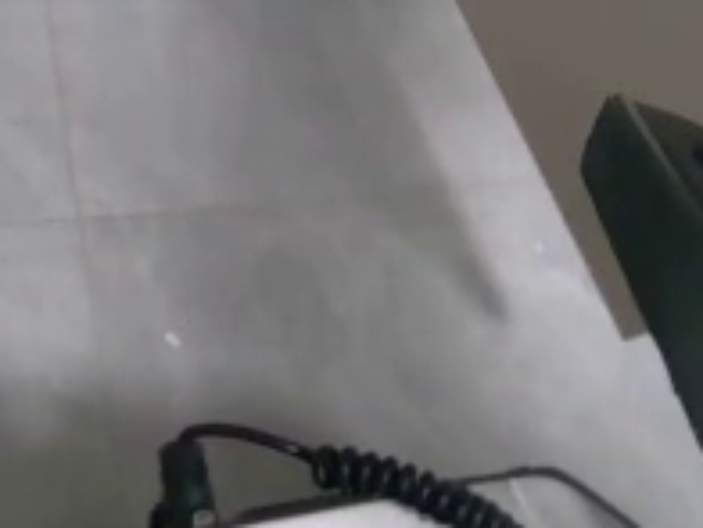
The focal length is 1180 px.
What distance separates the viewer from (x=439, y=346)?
0.934 meters

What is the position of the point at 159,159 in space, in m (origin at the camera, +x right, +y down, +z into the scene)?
(-0.145, -0.080, 0.886)

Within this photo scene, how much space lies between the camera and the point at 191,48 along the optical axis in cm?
91.7

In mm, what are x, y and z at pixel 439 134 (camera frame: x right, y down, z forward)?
(67, -106, 989)

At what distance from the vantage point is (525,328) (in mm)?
969

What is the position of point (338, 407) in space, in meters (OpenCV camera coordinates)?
(-0.012, 0.105, 0.888)

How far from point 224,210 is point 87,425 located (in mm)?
197

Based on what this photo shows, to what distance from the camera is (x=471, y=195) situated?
983mm

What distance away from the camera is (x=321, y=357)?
893mm

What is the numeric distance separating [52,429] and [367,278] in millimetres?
272

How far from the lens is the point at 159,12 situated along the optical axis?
911 mm

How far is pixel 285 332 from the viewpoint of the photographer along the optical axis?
0.888 meters

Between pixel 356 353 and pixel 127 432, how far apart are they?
0.188 meters

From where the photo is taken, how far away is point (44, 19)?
0.869 metres

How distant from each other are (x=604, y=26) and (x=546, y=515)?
0.291 m

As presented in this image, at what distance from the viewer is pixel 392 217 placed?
95.1cm

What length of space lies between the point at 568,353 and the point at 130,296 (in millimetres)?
350
